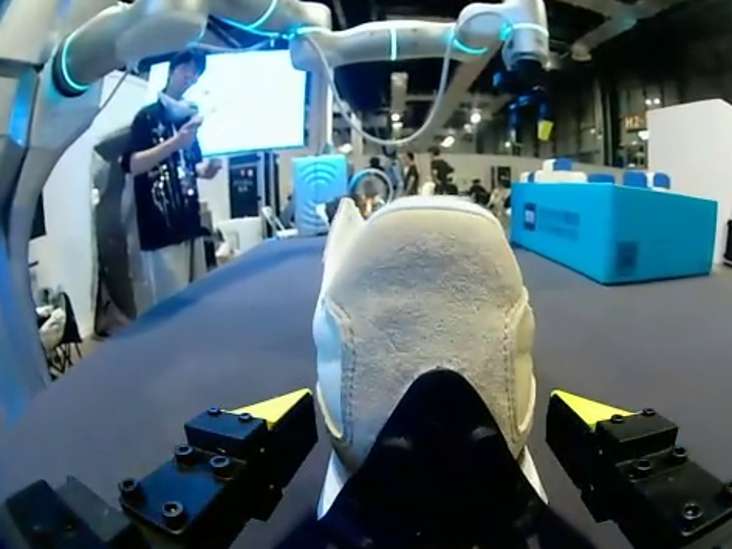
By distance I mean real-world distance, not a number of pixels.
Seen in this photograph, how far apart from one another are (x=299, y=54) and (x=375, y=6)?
5.614 metres

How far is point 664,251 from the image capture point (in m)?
0.335

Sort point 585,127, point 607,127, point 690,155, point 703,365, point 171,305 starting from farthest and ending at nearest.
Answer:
point 585,127, point 607,127, point 690,155, point 171,305, point 703,365

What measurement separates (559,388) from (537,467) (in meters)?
0.074

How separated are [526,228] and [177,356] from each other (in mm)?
633

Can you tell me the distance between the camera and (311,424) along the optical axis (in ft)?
0.412

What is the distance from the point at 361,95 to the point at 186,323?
6.913m

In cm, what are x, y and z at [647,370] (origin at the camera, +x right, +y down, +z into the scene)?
(20.4, 7.3, 16.6)

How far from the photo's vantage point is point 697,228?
32.0 cm

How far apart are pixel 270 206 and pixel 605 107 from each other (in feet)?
21.058

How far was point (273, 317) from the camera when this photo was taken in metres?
0.346

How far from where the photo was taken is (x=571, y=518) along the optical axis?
85 mm

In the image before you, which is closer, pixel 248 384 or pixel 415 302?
pixel 415 302

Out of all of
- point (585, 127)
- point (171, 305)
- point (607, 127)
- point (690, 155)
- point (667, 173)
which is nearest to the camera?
point (171, 305)

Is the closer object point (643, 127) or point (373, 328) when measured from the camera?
point (373, 328)

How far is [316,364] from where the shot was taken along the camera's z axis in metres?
0.245

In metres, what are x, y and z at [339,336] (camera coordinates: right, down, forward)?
(-0.007, 0.016, 0.082)

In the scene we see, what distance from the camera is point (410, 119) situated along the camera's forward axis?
6500mm

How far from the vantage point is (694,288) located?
0.295 meters

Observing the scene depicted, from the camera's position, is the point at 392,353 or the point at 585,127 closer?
the point at 392,353

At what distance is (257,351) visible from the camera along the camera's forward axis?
0.270 meters

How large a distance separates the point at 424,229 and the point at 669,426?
0.081m

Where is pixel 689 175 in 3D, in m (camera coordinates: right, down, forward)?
(4.887, -1.636, 2.987)
